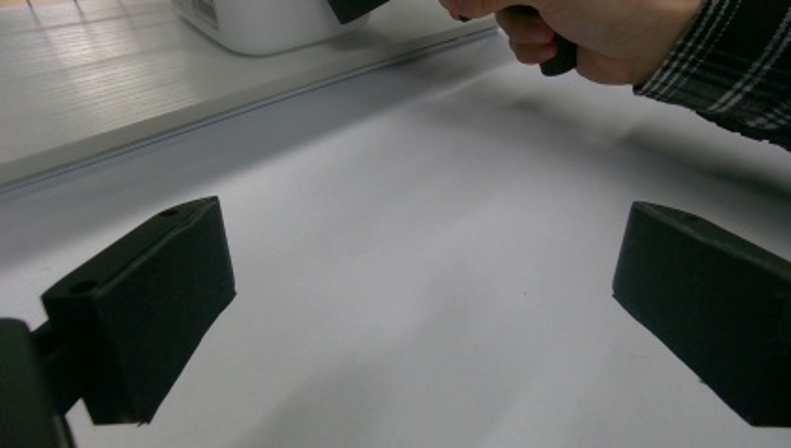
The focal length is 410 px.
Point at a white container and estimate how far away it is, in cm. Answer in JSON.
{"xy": [260, 27], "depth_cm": 23.3}
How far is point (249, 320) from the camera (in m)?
0.151
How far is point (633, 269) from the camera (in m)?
0.088
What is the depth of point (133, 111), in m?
0.200
